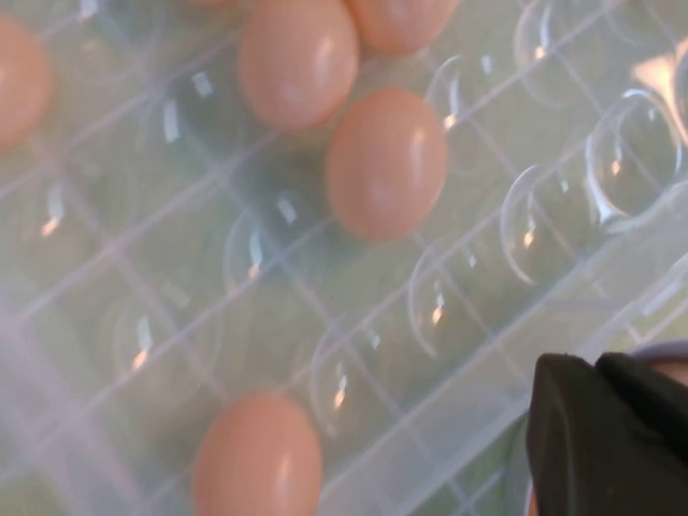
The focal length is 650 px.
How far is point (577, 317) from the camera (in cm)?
26.2
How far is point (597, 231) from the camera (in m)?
0.267
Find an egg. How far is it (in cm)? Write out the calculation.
Location: (385, 163)
Endpoints: (385, 89), (385, 240)
Span in the image = 240 − 89 = 151 px
Real span ≈ 5.3 cm
Distance = focal length × real span / span in the image = 650 × 5.3 / 151 = 22.8 cm
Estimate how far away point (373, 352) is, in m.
0.251
